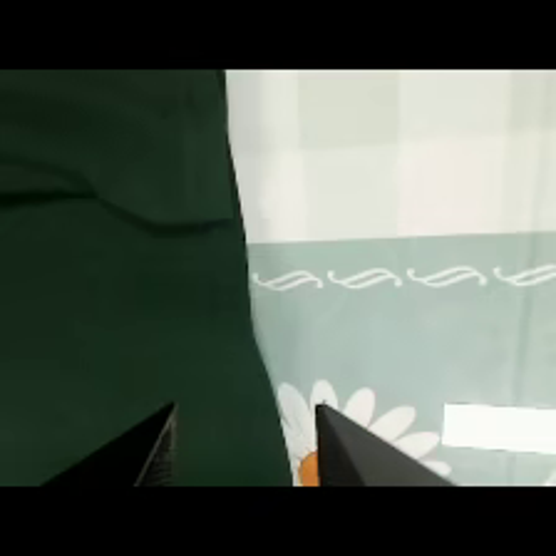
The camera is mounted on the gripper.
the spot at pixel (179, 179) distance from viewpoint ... 280 millimetres
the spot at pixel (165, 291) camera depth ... 311 millimetres
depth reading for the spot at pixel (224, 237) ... 289 millimetres
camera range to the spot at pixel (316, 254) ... 283 millimetres
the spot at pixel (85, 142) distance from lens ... 282 millimetres
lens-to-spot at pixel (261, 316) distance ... 306 millimetres
